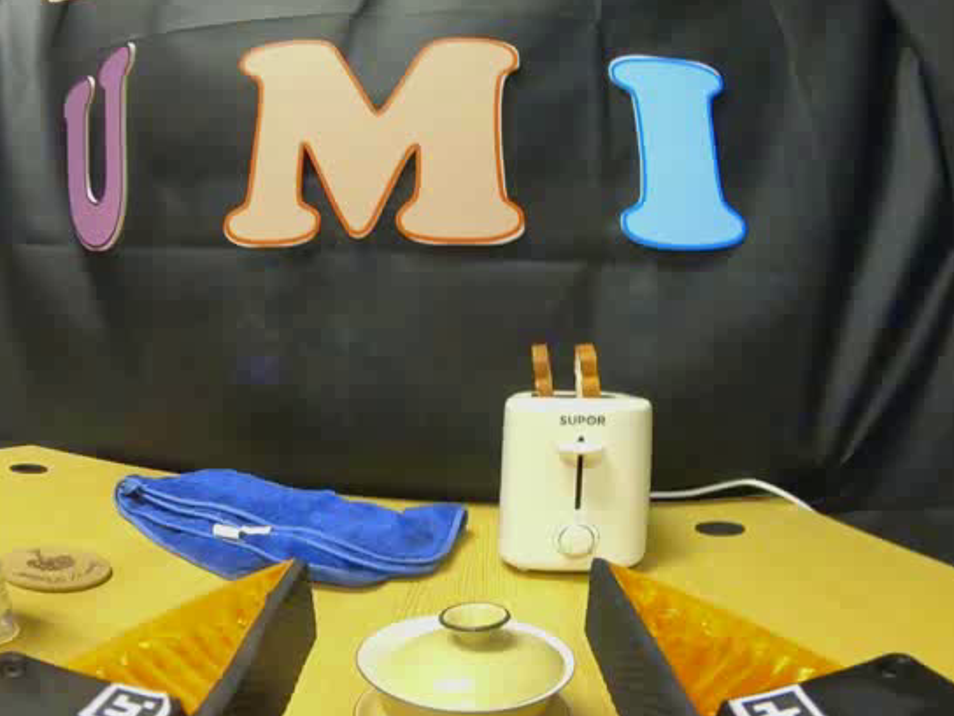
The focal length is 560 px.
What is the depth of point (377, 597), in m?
0.38
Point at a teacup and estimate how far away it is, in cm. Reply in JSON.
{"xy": [465, 687], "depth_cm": 17.7}
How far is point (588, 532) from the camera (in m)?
0.44
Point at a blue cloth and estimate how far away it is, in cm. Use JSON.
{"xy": [286, 525], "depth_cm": 47.0}
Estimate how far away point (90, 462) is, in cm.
66.8
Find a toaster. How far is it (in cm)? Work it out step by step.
Location: (574, 481)
Endpoints: (500, 457), (651, 461)
Apparent span = √((651 - 500)² + (461 - 457)²) = 151 px
Physical span ≈ 13.2 cm
Distance = focal length × physical span / apparent span = 560 × 13.2 / 151 = 49.0 cm
